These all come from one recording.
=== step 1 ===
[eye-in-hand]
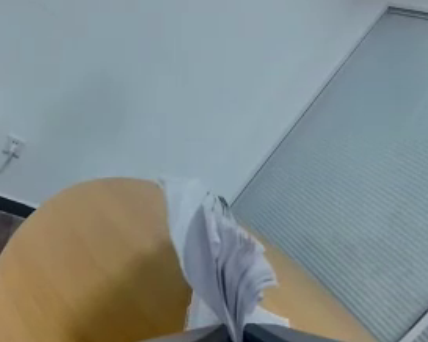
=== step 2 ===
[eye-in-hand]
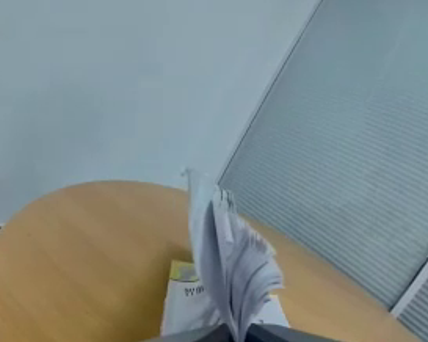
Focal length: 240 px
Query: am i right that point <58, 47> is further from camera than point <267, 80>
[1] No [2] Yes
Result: [1] No
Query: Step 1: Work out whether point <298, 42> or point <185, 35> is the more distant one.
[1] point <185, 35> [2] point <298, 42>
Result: [2] point <298, 42>
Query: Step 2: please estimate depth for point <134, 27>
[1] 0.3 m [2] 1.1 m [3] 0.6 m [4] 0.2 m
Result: [2] 1.1 m
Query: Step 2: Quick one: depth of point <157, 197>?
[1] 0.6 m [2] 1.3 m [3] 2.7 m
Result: [1] 0.6 m
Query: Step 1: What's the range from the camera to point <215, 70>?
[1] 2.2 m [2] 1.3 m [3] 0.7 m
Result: [2] 1.3 m
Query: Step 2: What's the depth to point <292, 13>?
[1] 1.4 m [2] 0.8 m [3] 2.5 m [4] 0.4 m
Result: [1] 1.4 m
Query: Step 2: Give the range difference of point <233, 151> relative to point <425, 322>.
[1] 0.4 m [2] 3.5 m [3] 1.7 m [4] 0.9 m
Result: [4] 0.9 m
